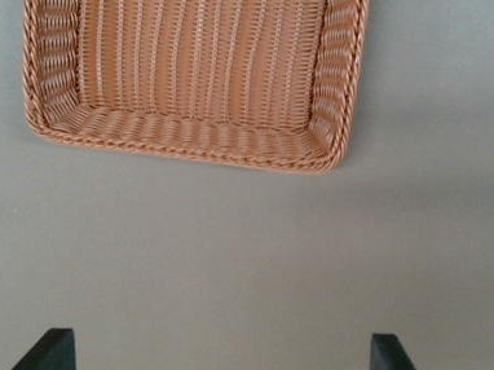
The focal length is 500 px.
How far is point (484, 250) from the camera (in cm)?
62.4
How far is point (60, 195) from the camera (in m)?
0.61
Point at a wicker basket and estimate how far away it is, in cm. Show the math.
Pixel: (192, 35)
Opposite edges: (24, 14), (359, 55)
Span in pixels = √((359 − 24)² + (55 − 14)²) = 337 px
Physical span ≈ 34.4 cm
Distance = focal length × physical span / span in pixels = 500 × 34.4 / 337 = 51.0 cm
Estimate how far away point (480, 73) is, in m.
0.58
